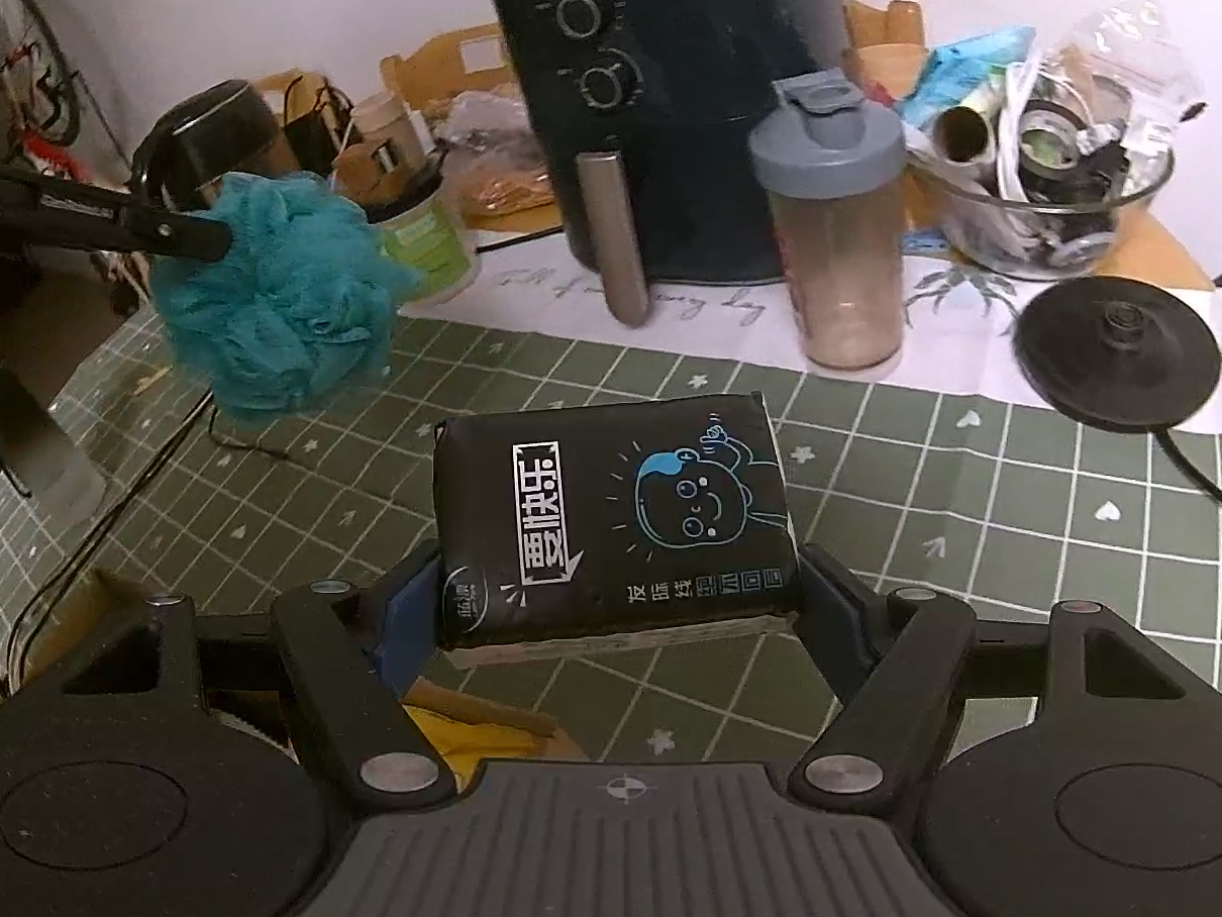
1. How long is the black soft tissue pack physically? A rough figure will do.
6 cm
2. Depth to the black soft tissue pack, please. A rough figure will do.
13 cm
